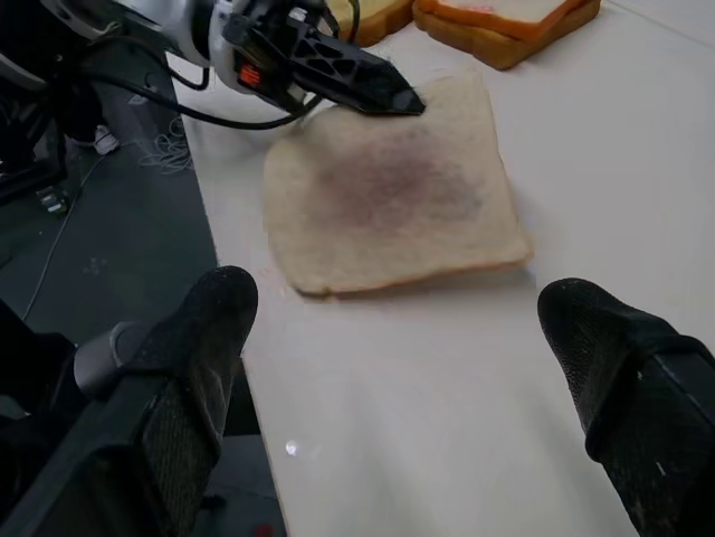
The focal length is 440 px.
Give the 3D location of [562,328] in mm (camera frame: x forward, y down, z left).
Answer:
(93, 13, -44)

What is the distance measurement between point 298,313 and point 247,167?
5.43 inches

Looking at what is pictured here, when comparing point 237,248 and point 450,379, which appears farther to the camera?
point 237,248

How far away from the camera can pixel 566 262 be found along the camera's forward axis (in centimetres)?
22.6

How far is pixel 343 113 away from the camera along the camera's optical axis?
0.260 m

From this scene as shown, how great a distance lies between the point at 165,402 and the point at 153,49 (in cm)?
29.4

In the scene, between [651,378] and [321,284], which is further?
[321,284]

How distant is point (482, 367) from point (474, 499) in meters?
0.056

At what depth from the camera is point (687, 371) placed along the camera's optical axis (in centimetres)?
6.2

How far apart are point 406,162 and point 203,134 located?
197 millimetres

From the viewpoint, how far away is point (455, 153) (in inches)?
9.29

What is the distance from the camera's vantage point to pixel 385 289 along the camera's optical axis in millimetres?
237

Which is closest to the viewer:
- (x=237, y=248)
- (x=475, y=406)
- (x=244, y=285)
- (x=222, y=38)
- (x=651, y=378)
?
(x=651, y=378)

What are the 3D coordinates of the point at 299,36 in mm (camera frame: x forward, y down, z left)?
(224, -119, 28)

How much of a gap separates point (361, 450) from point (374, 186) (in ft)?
0.462

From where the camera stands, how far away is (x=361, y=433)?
196 mm

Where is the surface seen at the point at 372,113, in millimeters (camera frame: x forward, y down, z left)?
(244, -86, -10)

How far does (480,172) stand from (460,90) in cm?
5.2

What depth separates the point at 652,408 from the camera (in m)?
0.065

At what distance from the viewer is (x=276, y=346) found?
0.755ft

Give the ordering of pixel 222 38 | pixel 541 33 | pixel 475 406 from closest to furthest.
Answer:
pixel 475 406 → pixel 222 38 → pixel 541 33

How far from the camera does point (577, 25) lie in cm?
35.9

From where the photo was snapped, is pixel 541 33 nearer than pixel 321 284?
No
